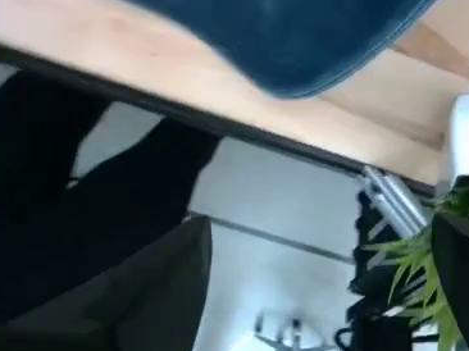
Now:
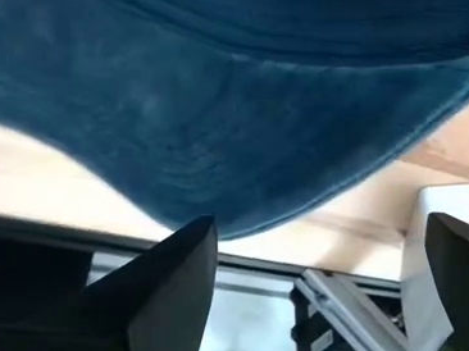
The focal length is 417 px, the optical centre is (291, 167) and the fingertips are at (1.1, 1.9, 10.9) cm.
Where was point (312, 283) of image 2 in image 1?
[370, 180]
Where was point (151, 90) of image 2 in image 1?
out of view
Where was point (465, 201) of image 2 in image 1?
out of view
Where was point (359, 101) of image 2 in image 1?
out of view
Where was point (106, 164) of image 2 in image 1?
[234, 50]
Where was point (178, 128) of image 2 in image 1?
[286, 27]
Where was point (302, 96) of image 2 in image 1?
out of view
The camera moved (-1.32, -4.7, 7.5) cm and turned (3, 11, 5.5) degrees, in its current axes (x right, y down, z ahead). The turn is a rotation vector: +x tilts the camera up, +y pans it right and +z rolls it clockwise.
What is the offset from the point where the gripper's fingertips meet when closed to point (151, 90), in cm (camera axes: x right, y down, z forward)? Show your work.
In image 1: out of view, so can't triangulate
Depth by eye ~ 13.6 cm
Right of the camera = (x - centre x) * depth / focal length = (151 - 291) * 13.6 / 417 = -4.6 cm
Down from the camera = (y - centre y) * depth / focal length = (90 - 167) * 13.6 / 417 = -2.5 cm
From the fingertips = (right, down, depth) - fingertips = (-4.6, -2.5, 13.6) - (1.1, 1.9, 10.9) = (-5.7, -4.4, 2.7) cm
Between the fingers? no
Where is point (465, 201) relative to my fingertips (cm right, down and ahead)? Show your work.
In image 1: out of view, so can't triangulate
Depth by eye ~ 18.8 cm
Right of the camera = (x - centre x) * depth / focal length = (465 - 291) * 18.8 / 417 = 7.8 cm
Down from the camera = (y - centre y) * depth / focal length = (201 - 167) * 18.8 / 417 = 1.5 cm
From the fingertips = (right, down, depth) - fingertips = (7.8, 1.5, 18.8) - (1.1, 1.9, 10.9) = (6.7, -0.4, 7.9) cm
Between the fingers? no
